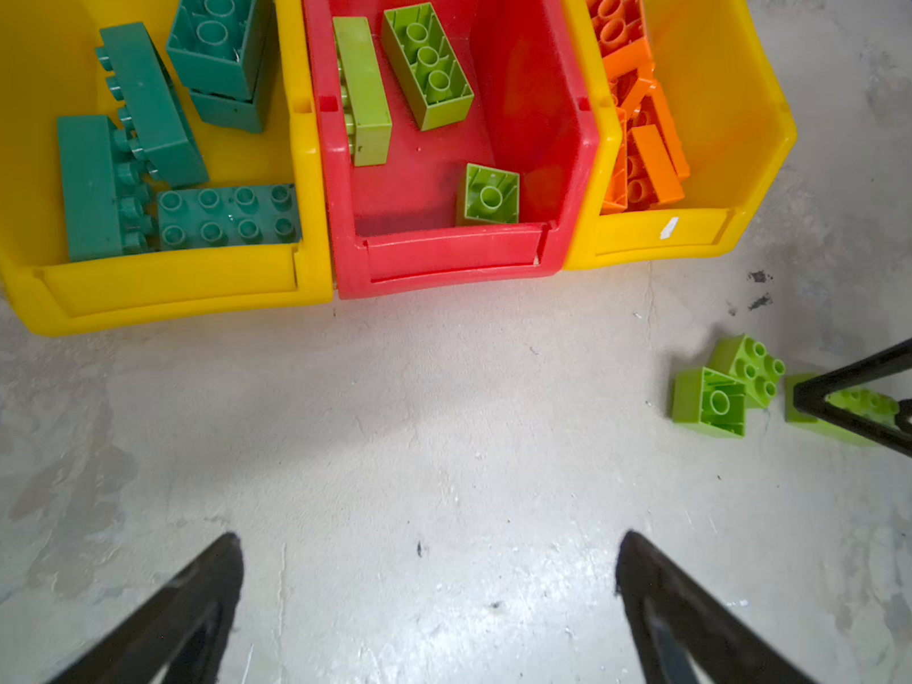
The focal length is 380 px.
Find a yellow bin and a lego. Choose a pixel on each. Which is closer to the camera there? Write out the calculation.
Yellow bin: pixel (4, 69), depth ~ 14.2 cm
Lego: pixel (141, 86), depth ~ 17.6 cm
Comparison: 14.2 < 17.6
Closer to the camera: yellow bin
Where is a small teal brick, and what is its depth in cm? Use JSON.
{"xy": [106, 191], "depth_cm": 16.5}
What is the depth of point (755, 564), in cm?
23.2
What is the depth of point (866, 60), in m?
0.361
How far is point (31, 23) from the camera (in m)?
0.158
